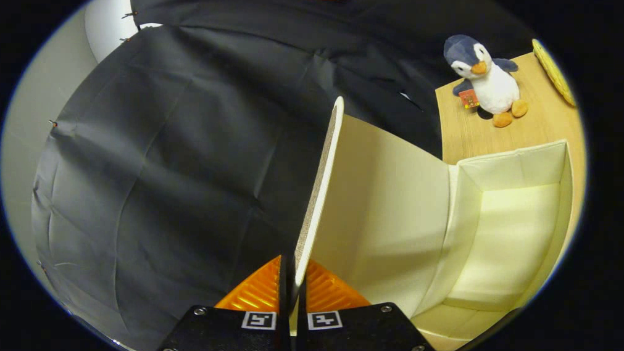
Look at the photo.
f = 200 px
Check whether the distance from the camera to the point at (447, 130) exceeds 20 cm.
A: Yes
B: No
-> A: Yes
Check whether the distance from the camera to the point at (171, 204) exceeds 100 cm.
A: Yes
B: No
-> B: No
Check whether the distance from the camera to the point at (278, 146) exceeds 40 cm.
A: Yes
B: No
-> A: Yes
Check whether the distance from the camera to the point at (295, 71) exceeds 29 cm.
A: Yes
B: No
-> A: Yes
Check whether the distance from the camera to the point at (178, 227) exceeds 30 cm.
A: No
B: Yes
-> B: Yes
